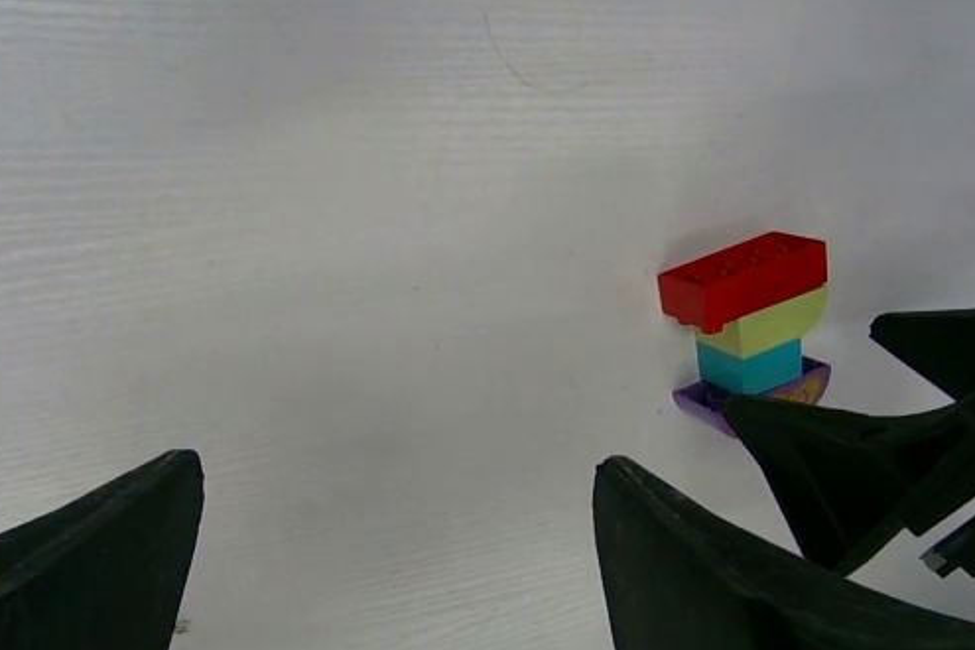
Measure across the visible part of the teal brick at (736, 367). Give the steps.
Physical span ≈ 4.3 cm
Edges: (700, 369), (802, 365)
Span in the image = √((802 - 700)² + (369 - 365)²) = 102 px
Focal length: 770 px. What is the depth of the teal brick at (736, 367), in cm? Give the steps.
Distance = focal length × physical span / span in the image = 770 × 4.3 / 102 = 32.5 cm
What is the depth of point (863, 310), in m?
0.382
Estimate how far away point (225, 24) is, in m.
0.257
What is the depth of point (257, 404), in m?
0.299
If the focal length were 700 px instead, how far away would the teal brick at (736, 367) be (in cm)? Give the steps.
Distance = focal length × physical span / span in the image = 700 × 4.3 / 102 = 29.5 cm
